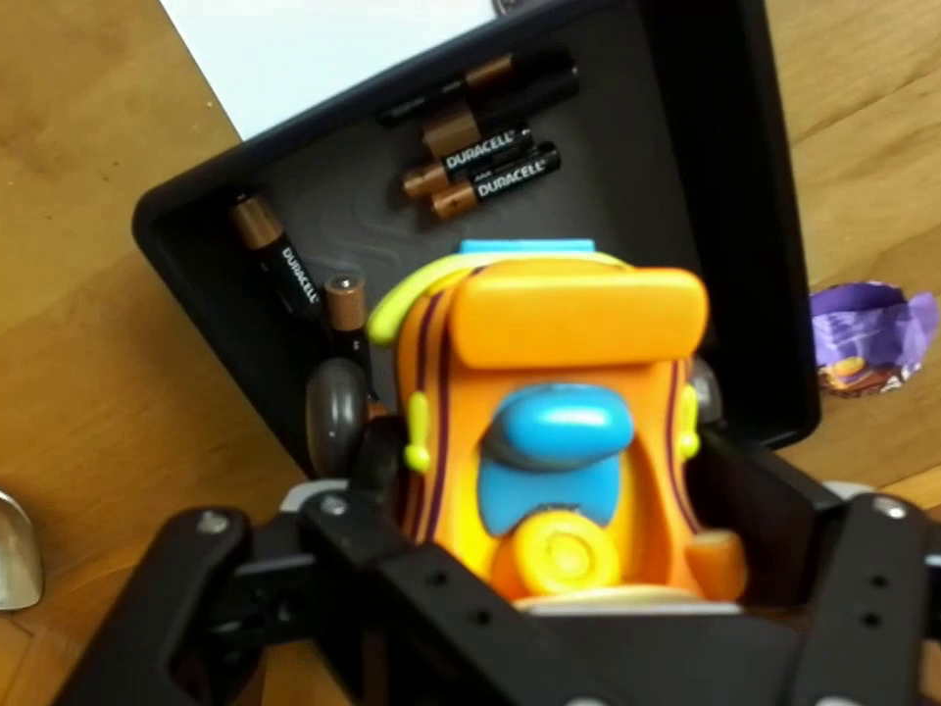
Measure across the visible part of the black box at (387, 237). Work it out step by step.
Real size ≈ 18.3 cm
Edges: (144, 251), (797, 215)
Size in pixels = √((797 − 144)² + (251 − 215)²) = 654 px
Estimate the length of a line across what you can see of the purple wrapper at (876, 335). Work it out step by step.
Real size ≈ 4.2 cm
Edges: (871, 282), (882, 391)
Size in pixels = √((882 − 871)² + (391 − 282)²) = 110 px
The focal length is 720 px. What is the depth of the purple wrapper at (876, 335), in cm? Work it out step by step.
Depth = focal length × real size ÷ size in pixels = 720 × 4.2 ÷ 110 = 27.5 cm
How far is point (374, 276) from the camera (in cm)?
25.6
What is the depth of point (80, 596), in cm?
35.0
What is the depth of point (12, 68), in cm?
21.5
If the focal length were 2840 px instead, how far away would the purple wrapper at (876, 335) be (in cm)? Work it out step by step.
Depth = focal length × real size ÷ size in pixels = 2840 × 4.2 ÷ 110 = 108.4 cm
